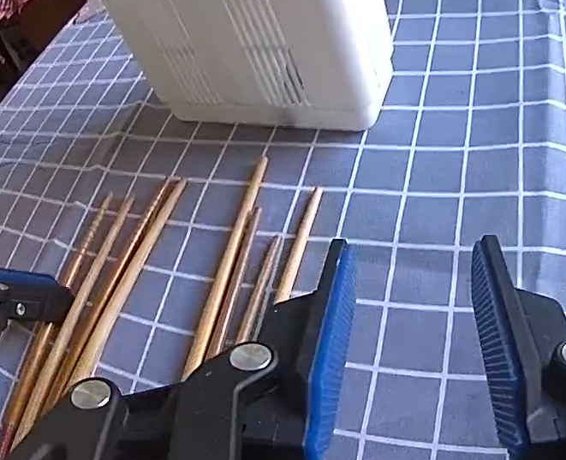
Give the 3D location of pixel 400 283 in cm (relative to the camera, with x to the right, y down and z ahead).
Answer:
(4.7, 2.2, 21.1)

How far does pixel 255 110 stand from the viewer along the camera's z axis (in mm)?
278

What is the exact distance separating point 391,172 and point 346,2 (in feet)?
0.272

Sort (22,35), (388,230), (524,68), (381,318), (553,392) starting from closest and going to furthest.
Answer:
(553,392), (381,318), (388,230), (524,68), (22,35)

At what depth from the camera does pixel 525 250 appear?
0.196 m

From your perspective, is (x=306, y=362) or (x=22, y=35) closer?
(x=306, y=362)

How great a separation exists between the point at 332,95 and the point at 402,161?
0.150 ft

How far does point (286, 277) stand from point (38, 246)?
169 millimetres

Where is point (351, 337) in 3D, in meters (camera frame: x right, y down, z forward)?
(0.026, 0.043, 0.206)

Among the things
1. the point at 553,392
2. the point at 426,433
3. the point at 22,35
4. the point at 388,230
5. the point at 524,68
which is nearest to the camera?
the point at 553,392

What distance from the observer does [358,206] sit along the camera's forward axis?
0.238m

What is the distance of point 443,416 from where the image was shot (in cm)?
17.6

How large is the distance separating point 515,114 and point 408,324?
11.8 centimetres

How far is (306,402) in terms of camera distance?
7.8 cm

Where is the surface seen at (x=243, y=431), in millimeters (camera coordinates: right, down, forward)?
(-7, 29, 73)

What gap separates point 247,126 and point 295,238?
87mm

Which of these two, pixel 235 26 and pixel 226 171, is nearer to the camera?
pixel 235 26

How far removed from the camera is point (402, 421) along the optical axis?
0.181 metres

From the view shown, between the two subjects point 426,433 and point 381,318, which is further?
point 381,318

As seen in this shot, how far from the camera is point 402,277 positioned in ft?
0.694

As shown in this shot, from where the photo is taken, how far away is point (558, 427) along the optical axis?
66mm

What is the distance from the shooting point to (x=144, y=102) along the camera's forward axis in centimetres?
34.3

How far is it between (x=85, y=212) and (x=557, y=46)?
0.947ft
